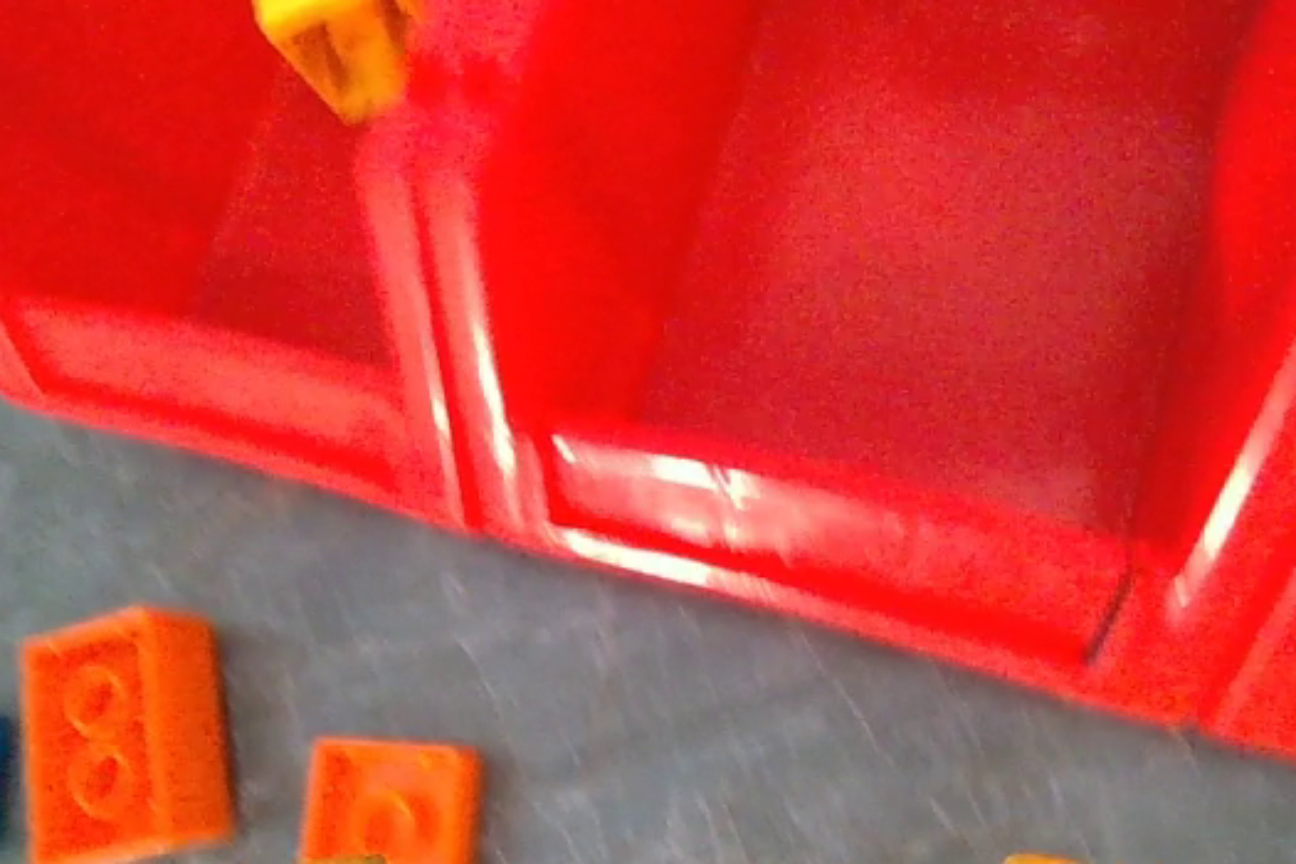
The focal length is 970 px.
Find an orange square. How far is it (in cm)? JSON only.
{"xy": [398, 801], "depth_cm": 18.7}
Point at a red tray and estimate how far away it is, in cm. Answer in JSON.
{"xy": [924, 302], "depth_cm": 19.2}
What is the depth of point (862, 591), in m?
0.15
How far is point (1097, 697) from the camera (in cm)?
14.4
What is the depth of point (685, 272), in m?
0.21
